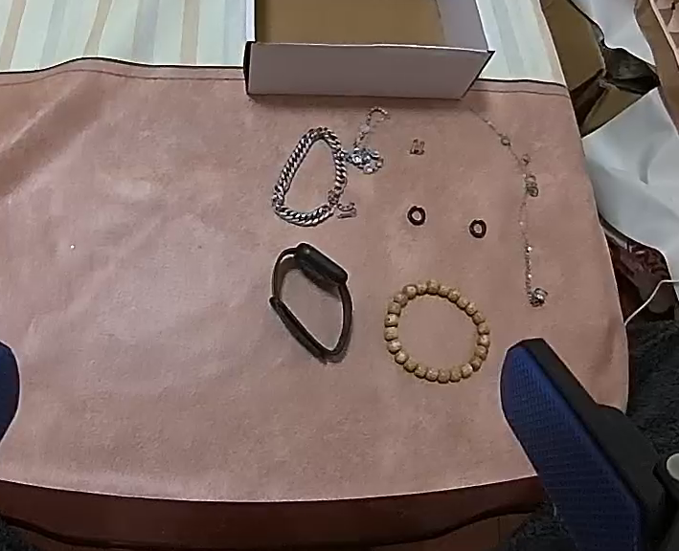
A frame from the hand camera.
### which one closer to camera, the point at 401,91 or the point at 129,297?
The point at 129,297

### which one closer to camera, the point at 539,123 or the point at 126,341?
The point at 126,341

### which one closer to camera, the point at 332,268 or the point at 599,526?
The point at 599,526

